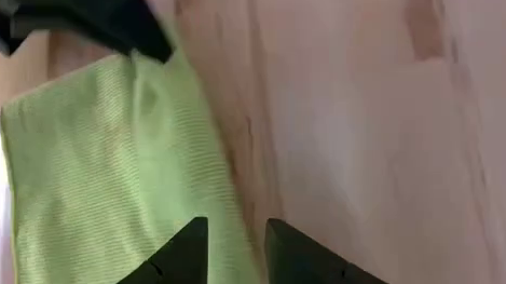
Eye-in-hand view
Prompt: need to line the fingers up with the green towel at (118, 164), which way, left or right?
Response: left

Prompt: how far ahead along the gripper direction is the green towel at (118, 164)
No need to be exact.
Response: about 8 cm

